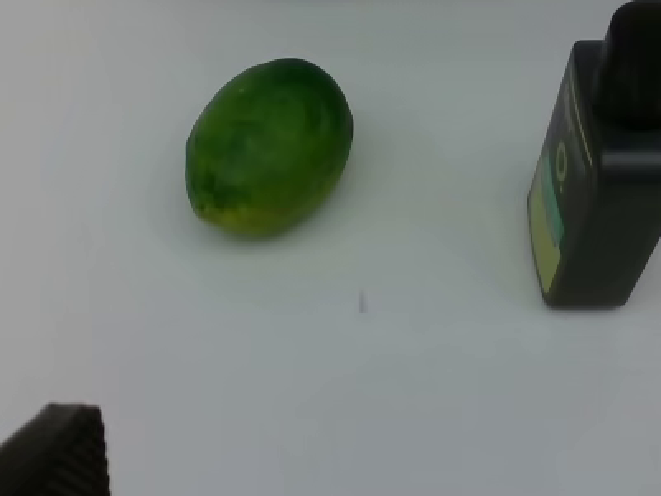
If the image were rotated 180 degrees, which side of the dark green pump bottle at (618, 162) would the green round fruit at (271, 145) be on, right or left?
Right
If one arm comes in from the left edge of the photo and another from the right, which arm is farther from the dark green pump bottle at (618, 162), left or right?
Left
